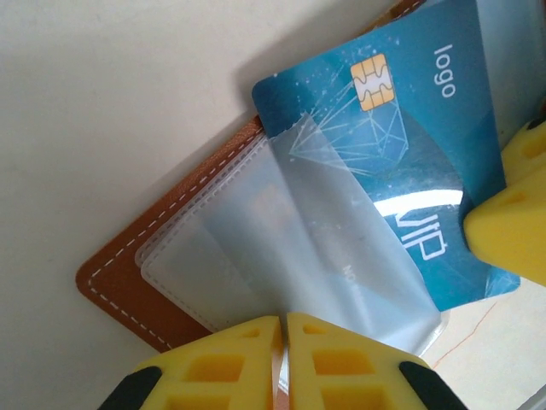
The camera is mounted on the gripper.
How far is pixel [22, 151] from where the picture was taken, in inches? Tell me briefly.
The range from the camera to pixel [22, 151] is 2.5 in.
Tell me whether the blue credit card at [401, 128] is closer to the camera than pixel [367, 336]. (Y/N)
Y
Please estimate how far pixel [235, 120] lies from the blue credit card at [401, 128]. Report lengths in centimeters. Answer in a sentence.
A straight line from pixel [235, 120] to the blue credit card at [401, 128] would be 4.1 cm long.
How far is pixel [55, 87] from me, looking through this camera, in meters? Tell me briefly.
Pixel [55, 87] has a depth from the camera of 0.064 m.
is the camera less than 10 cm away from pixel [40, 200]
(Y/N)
Y
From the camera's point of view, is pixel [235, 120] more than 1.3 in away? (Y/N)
Y
